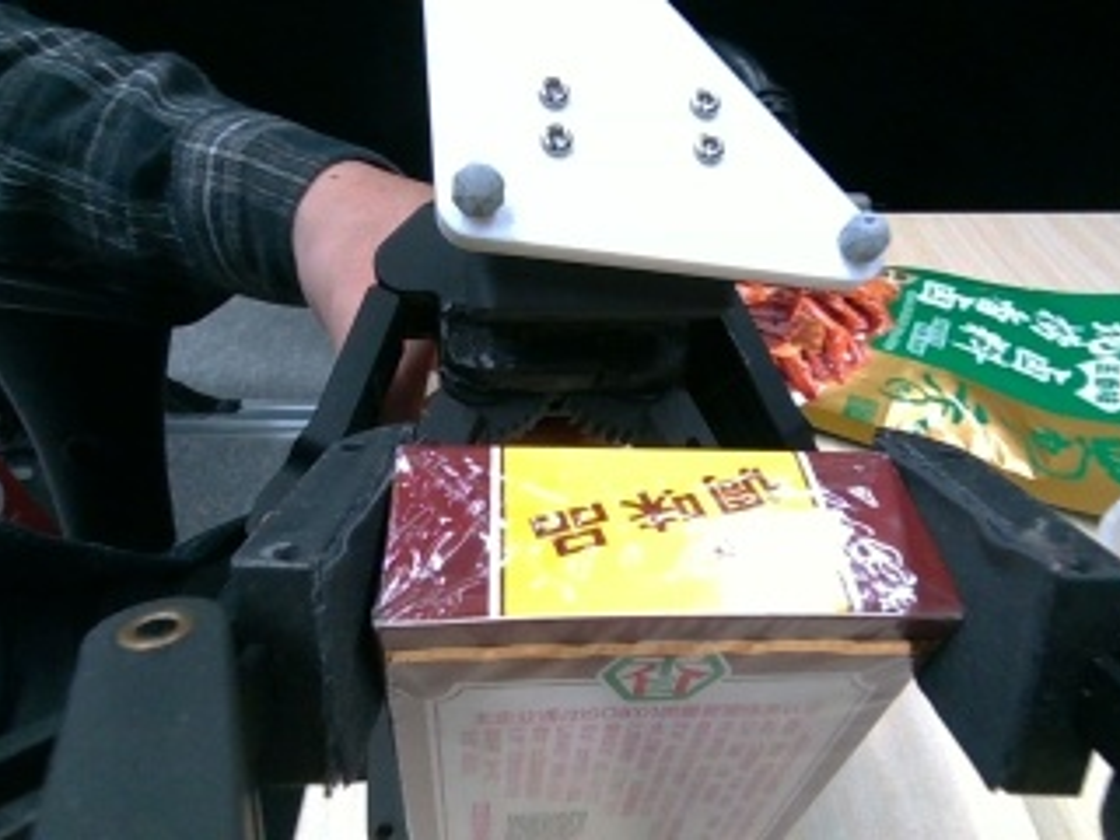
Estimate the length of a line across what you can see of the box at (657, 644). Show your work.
True size ~ 5.6 cm
Opposite edges: (382, 641), (928, 648)
Size in the image = sqrt((928 - 382)**2 + (648 - 641)**2) = 546 px
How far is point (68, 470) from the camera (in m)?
0.434
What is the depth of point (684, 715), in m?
0.083
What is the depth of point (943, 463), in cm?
8.8
